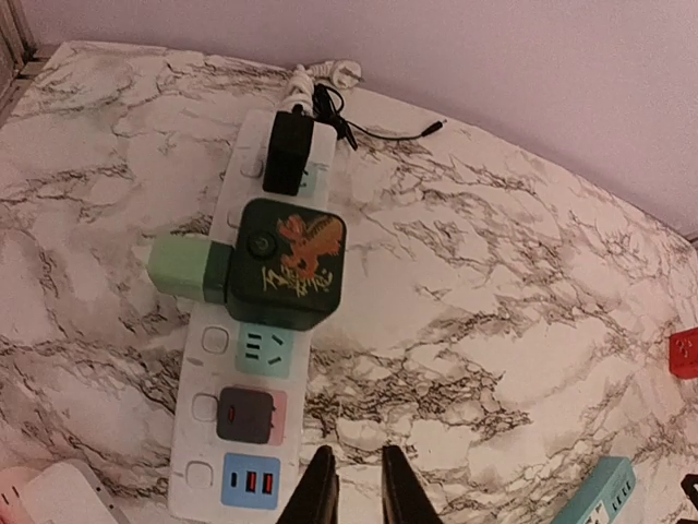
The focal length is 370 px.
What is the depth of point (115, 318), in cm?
22.0
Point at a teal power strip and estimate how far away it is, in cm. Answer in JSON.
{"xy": [604, 491], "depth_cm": 26.0}
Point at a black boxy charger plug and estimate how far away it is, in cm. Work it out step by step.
Position in the image: (291, 131)
Opposite edges: (268, 146), (309, 154)
Span in pixels = √((309 − 268)² + (154 − 146)²) = 42 px
Physical span ≈ 2.6 cm
Distance = focal length × physical span / span in pixels = 370 × 2.6 / 42 = 22.9 cm
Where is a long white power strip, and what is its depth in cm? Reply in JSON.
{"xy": [233, 466], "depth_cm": 18.9}
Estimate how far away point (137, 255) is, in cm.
24.0
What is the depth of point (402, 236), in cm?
31.5
